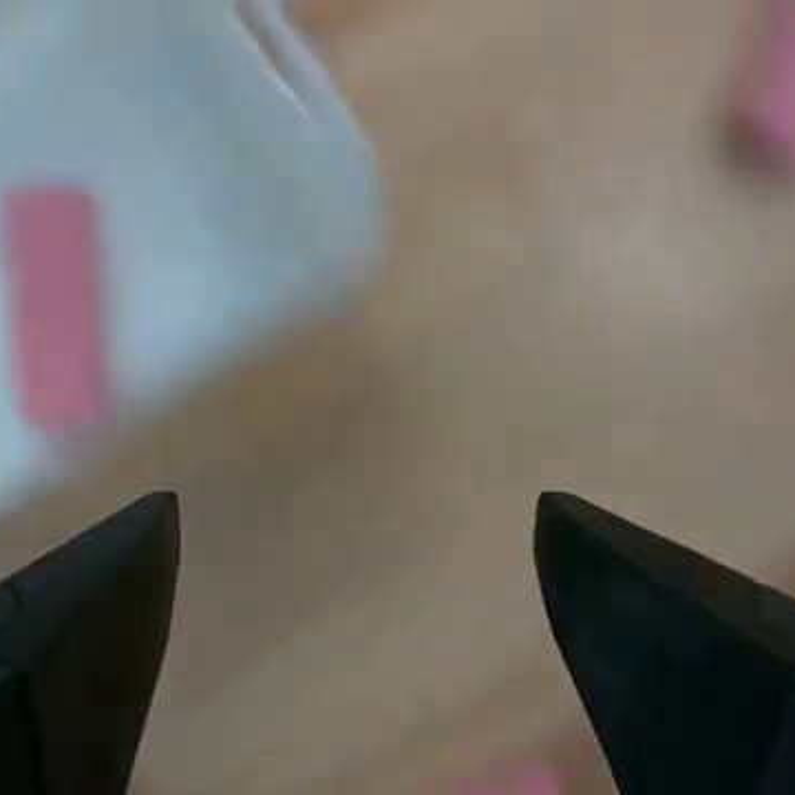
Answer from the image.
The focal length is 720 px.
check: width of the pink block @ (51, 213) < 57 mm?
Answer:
yes
